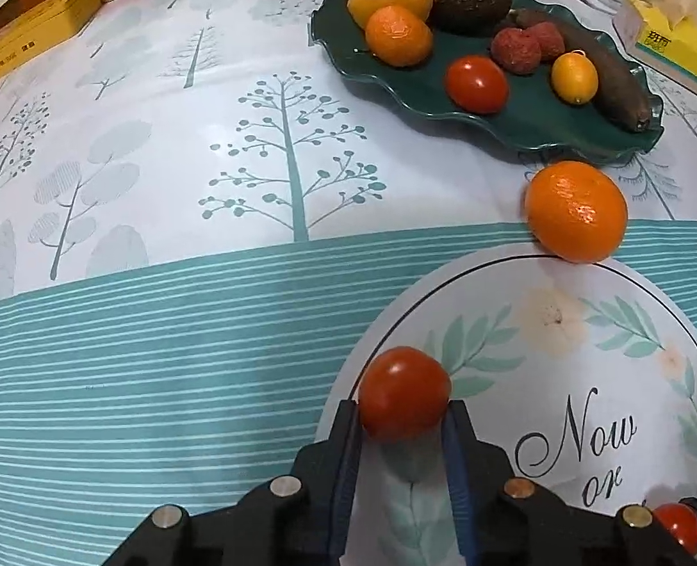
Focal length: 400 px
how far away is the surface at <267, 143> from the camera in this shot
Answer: ~0.187 metres
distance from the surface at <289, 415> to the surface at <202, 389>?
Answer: ~0.034 metres
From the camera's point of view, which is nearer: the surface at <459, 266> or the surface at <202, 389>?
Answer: the surface at <202, 389>
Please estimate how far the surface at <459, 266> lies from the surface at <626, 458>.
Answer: ~0.107 metres
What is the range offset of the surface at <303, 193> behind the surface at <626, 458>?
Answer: ~0.056 metres
